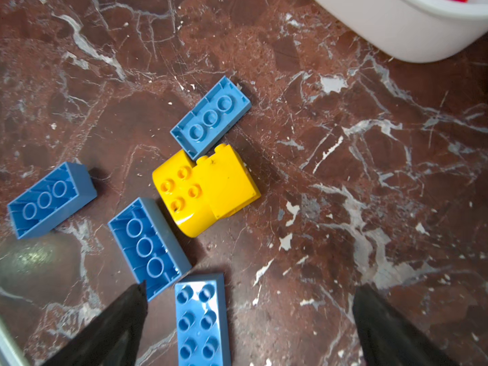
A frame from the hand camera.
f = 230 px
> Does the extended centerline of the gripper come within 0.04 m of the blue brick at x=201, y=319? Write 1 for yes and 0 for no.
0
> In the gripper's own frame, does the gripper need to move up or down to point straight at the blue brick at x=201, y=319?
Move the gripper down.
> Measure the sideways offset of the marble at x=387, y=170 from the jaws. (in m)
I'd say 0.107 m right.
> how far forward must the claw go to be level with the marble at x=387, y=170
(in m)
0.087 m or so.
